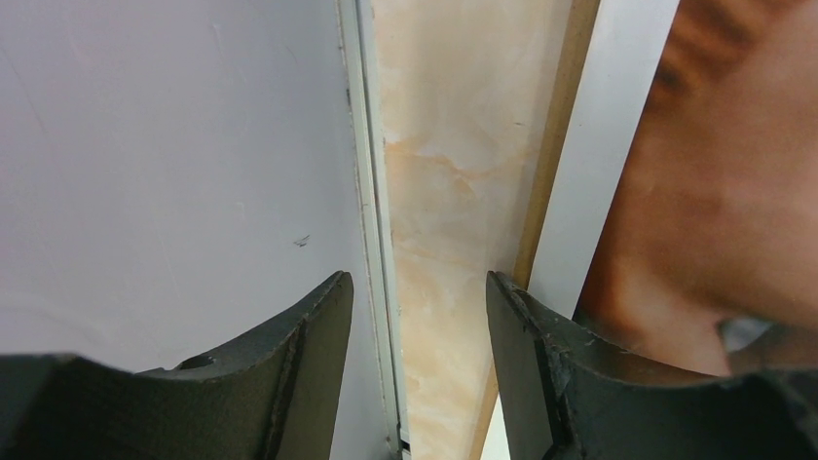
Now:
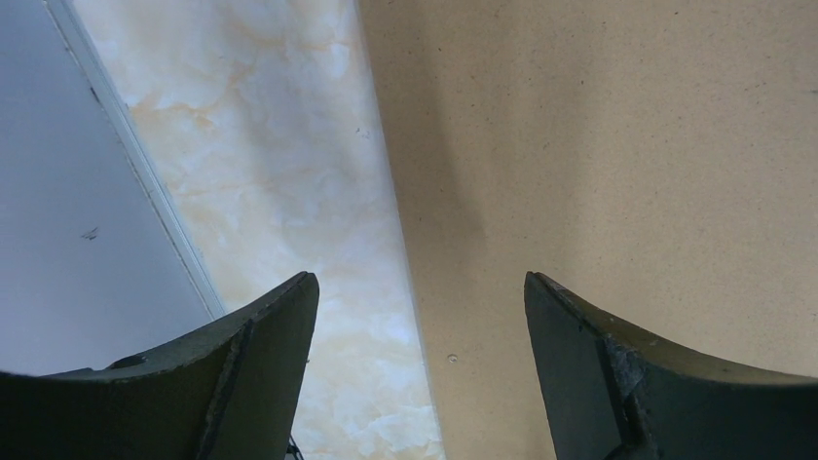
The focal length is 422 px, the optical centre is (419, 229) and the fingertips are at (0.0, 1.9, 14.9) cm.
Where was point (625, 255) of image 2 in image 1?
out of view
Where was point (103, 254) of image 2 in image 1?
[306, 264]
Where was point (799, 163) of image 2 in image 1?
out of view
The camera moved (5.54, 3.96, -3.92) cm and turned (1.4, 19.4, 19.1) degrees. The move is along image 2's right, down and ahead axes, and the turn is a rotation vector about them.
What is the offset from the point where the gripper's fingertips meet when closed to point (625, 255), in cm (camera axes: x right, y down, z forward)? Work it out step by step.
In image 1: out of view, so can't triangulate
Depth ~ 17.7 cm
Right of the camera = (x - centre x) * depth / focal length = (625 - 419) * 17.7 / 422 = 8.6 cm
Down from the camera = (y - centre y) * depth / focal length = (255 - 229) * 17.7 / 422 = 1.1 cm
Offset = (right, down, depth) - fingertips = (8.6, 1.1, 17.7) - (0.0, 1.9, 14.9) = (8.6, -0.8, 2.8) cm
Would closing now pinch that exact spot? no
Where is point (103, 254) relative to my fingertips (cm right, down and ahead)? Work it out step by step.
In image 1: (306, 264)
Lens distortion: small
Without the rotation = (306, 264) rotated by (-1.4, -19.4, -19.1) degrees = (157, 348)
Parallax in y = 348 - 254 = 94 px
Pixels from centre = 348 - 229 = 119 px
Depth = (focal length * move down - pixels from centre * move ahead) / parallax = (422 * 3.96 - 119 * (-3.92)) / 94 = (1671.12 - (-466.48)) / 94 = 2137.6 / 94 = 22.7 cm
Right of the camera ~ -17.2 cm
Down from the camera ~ 1.4 cm
Offset = (right, down, depth) - fingertips = (-17.2, 1.4, 22.7) - (0.0, 1.9, 14.9) = (-17.2, -0.5, 7.8) cm
Would closing now pinch that exact spot? no
